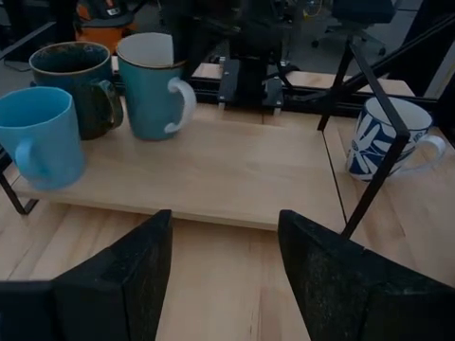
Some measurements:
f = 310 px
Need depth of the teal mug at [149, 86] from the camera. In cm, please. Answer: 37.0 centimeters
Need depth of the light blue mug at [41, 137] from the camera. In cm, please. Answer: 31.3 centimeters
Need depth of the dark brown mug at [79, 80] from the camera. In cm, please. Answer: 35.9 centimeters
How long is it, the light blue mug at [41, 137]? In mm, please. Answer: 120 millimeters
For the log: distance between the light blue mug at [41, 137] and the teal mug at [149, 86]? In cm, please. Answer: 13.4 centimeters
